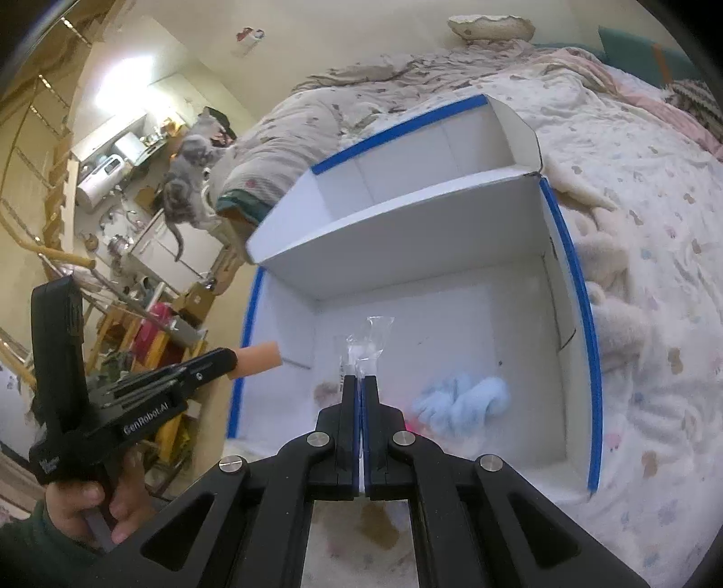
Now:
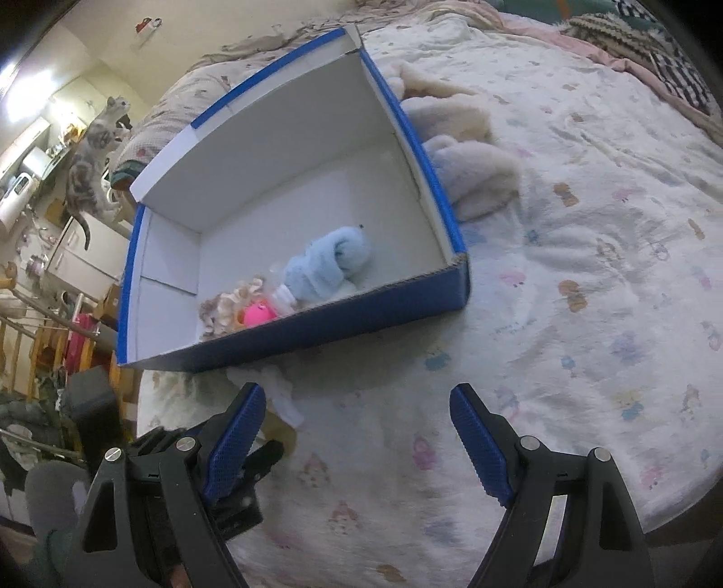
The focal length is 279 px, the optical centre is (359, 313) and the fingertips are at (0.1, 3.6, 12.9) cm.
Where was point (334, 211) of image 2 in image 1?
[473, 336]
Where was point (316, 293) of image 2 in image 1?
[453, 435]
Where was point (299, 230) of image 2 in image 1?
[436, 346]
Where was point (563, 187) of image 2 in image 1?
[675, 353]
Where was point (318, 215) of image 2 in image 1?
[457, 335]
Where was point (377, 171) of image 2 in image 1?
[521, 302]
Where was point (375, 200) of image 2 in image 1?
[517, 337]
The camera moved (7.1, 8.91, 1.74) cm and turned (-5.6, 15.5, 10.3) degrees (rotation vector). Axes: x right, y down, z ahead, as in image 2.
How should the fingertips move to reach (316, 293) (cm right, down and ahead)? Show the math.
Same point in image 1: (453, 435)
Lens distortion: too large to triangulate
Depth ≈ 22.0 cm
Right of the camera = (x − centre x) × depth / focal length = (316 − 359) × 22.0 / 279 = -3.4 cm
Down from the camera = (y − centre y) × depth / focal length = (293 − 313) × 22.0 / 279 = -1.6 cm
Offset = (right, down, depth) − fingertips = (-3.4, -1.6, 22.0) − (0.1, 3.6, 12.9) = (-3.5, -5.2, 9.1) cm
Between the fingers? no
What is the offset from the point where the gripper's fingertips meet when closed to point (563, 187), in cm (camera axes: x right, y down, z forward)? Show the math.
Same point in image 1: (675, 353)
Lens distortion: too large to triangulate
Depth ≈ 19.6 cm
Right of the camera ≈ 19.9 cm
Down from the camera ≈ -12.3 cm
Offset = (right, down, depth) − fingertips = (19.9, -12.3, 19.6) − (0.1, 3.6, 12.9) = (19.8, -15.9, 6.7) cm
Between the fingers? no
